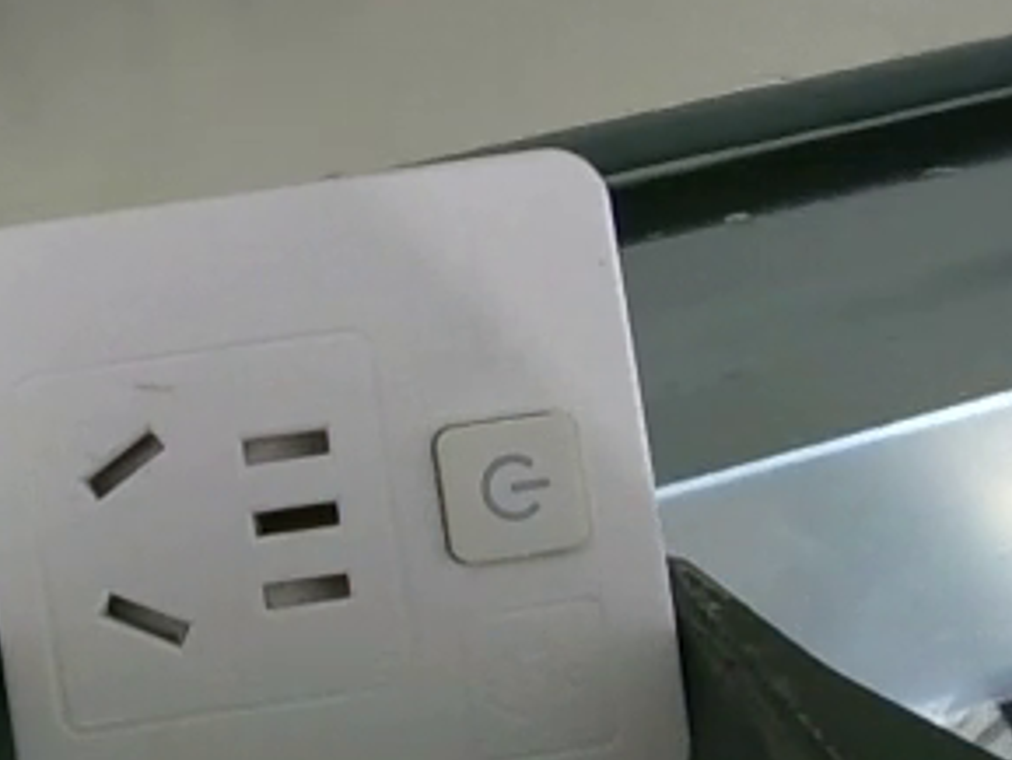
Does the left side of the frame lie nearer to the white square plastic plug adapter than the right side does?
yes
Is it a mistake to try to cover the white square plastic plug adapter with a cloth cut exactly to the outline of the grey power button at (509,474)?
yes
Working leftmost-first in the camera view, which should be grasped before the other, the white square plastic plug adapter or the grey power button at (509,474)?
the white square plastic plug adapter
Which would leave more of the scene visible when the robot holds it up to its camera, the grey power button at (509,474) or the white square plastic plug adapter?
the grey power button
